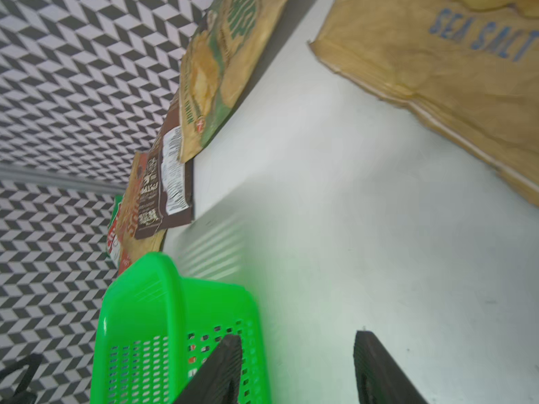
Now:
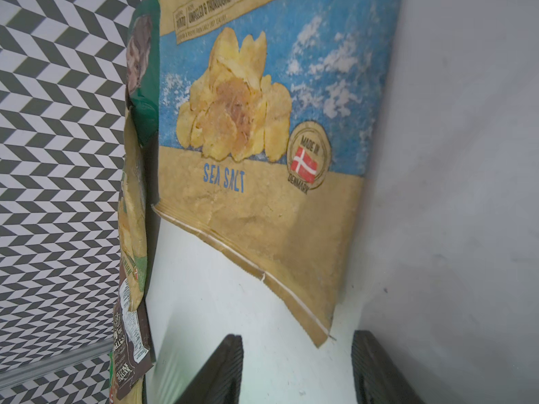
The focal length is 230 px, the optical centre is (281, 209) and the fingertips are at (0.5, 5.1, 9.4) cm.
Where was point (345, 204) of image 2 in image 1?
out of view
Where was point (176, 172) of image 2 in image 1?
[379, 7]
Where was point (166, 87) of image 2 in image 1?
out of view
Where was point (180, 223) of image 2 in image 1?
[350, 77]
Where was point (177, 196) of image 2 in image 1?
[366, 40]
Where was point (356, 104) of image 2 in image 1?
out of view
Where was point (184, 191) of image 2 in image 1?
[387, 35]
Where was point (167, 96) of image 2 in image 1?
out of view
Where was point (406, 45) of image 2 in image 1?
out of view
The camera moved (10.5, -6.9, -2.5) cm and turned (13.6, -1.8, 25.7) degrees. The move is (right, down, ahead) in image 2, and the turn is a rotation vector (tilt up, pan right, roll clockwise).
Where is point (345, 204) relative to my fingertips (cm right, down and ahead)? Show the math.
Match in image 1: out of view, so can't triangulate
Depth by eye ≈ 9.2 cm
Right of the camera = (x − centre x) × depth / focal length = (345 − 281) × 9.2 / 230 = 2.6 cm
Down from the camera = (y − centre y) × depth / focal length = (204 − 209) × 9.2 / 230 = -0.2 cm
From the fingertips = (right, down, depth) − fingertips = (2.6, -0.2, 9.2) − (0.5, 5.1, 9.4) = (2.1, -5.3, -0.2) cm
Between the fingers? no
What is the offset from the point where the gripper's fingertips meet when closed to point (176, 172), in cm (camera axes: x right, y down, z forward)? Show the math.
Match in image 1: (379, 7)
Lens distortion: small
With the camera's turn undone = (379, 7) rotated by (-13.6, 1.8, -25.7) degrees = (299, 67)
Parallax in x = 299 − 176 = 123 px
Pixels from centre = 299 − 281 = 18 px
Depth = (focal length × move right − pixels from centre × move ahead) / parallax = (230 × 10.5 − 18 × (-2.5)) / 123 = (2415 − (-45)) / 123 = 2460 / 123 = 20.0 cm
Right of the camera = (x − centre x) × depth / focal length = (176 − 281) × 20.0 / 230 = -9.1 cm
Down from the camera = (y − centre y) × depth / focal length = (172 − 209) × 20.0 / 230 = -3.2 cm
From the fingertips = (right, down, depth) − fingertips = (-9.1, -3.2, 20.0) − (0.5, 5.1, 9.4) = (-9.6, -8.3, 10.6) cm
Between the fingers? no
